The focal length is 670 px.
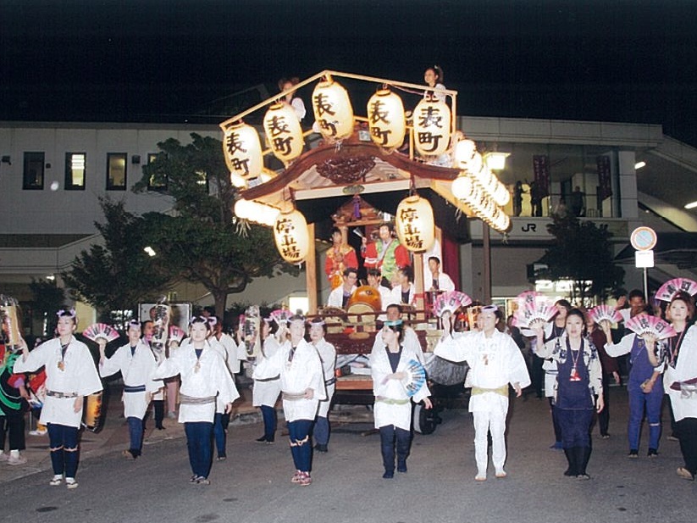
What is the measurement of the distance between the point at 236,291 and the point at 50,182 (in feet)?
36.4

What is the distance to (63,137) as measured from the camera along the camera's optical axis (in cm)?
2678

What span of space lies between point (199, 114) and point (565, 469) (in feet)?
84.5

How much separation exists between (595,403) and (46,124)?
2553 cm

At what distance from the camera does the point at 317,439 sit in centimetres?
893

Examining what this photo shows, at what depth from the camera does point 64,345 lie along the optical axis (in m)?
7.33

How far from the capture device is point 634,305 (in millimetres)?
8804

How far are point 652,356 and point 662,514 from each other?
2404mm

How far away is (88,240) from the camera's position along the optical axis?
77.5 ft

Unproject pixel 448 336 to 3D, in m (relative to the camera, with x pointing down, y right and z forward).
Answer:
(0.85, 1.12, 7.53)

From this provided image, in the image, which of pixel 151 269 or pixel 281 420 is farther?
pixel 151 269

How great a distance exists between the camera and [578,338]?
22.8 feet

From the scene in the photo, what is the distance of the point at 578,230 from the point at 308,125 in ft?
40.1

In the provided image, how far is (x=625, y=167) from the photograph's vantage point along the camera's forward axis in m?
26.0

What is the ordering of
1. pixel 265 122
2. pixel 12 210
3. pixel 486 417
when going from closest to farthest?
pixel 486 417 < pixel 265 122 < pixel 12 210

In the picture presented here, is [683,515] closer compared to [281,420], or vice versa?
[683,515]

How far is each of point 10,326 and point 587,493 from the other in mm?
6413

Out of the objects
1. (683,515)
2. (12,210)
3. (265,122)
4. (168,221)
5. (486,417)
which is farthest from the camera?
(12,210)

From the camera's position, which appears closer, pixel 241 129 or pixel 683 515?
pixel 683 515

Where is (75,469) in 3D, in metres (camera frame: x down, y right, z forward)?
(2.21, -2.90, 7.17)

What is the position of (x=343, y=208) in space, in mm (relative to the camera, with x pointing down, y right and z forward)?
(-1044, -99, 13119)

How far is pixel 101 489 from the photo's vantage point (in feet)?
23.0

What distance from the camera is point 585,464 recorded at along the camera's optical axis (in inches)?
269
